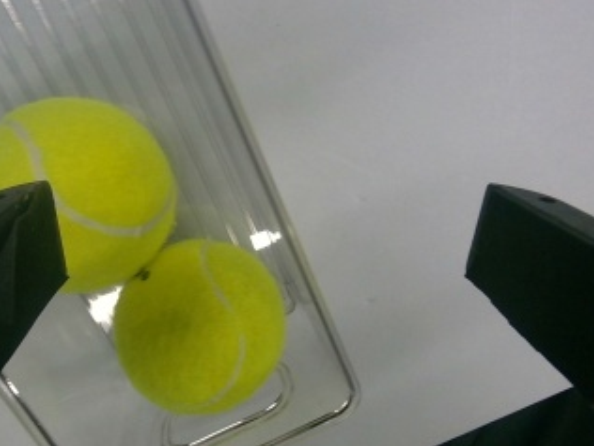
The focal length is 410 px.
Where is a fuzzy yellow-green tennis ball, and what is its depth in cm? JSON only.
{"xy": [200, 311], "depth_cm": 13.7}
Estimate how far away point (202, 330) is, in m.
0.136
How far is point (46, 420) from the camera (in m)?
0.206
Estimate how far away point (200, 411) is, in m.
0.146
